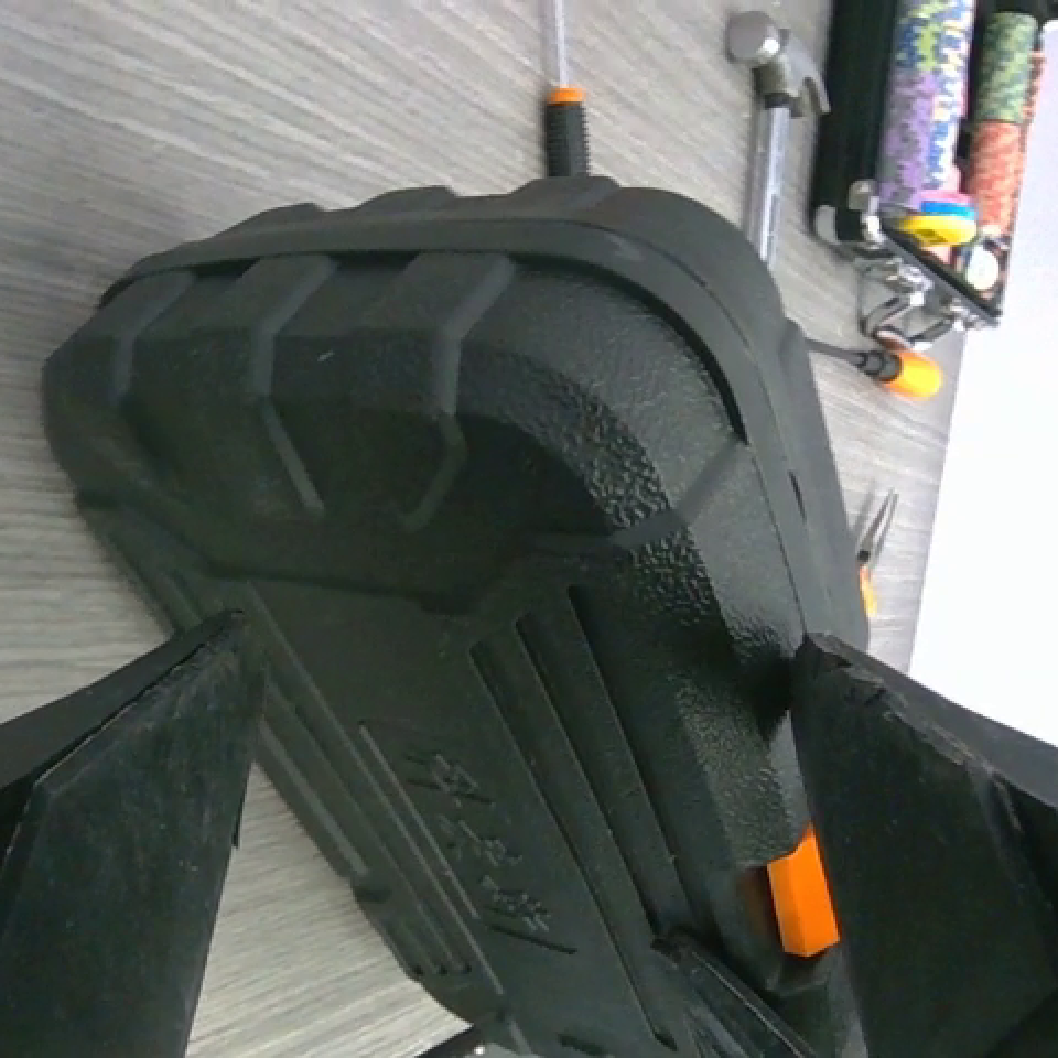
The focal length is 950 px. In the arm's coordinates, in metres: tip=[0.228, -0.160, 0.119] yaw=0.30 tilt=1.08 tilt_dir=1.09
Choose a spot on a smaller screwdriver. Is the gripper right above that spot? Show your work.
Smaller screwdriver: at (565, 109)
Going straight down, the gripper lands at: (521, 648)
Gap right in the image: about 0.152 m
Gap up in the image: about 0.120 m
Image right, in the arm's axes = (cos(yaw), sin(yaw)) = (cos(0.30), sin(0.30)) = (0.955, 0.296)
Image up, in the arm's axes = (-sin(yaw), cos(yaw)) = (-0.296, 0.955)
Move = gap right * image right + gap up * image up = 0.152 * (0.955, 0.296) + 0.120 * (-0.296, 0.955) = (0.110, 0.160) m
Goal = tip + move = (0.228, -0.160) + (0.110, 0.160) = (0.338, 0.000) m
Length of the move = sqrt(0.110^2 + 0.160^2) = 0.194 m
Lined up (within 0.02 m)? 0.194 >= 0.02, so no
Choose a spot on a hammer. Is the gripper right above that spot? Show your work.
Hammer: at (759, 45)
Going straight down, the gripper lands at: (521, 648)
Gap right in the image: about 0.281 m
Gap up in the image: about 0.167 m
Image right, in the arm's axes = (cos(yaw), sin(yaw)) = (cos(0.30), sin(0.30)) = (0.955, 0.296)
Image up, in the arm's axes = (-sin(yaw), cos(yaw)) = (-0.296, 0.955)
Move = gap right * image right + gap up * image up = 0.281 * (0.955, 0.296) + 0.167 * (-0.296, 0.955) = (0.219, 0.243) m
Goal = tip + move = (0.228, -0.160) + (0.219, 0.243) = (0.447, 0.083) m
Length of the move = sqrt(0.219^2 + 0.243^2) = 0.327 m
Lined up (within 0.02 m)? 0.327 >= 0.02, so no
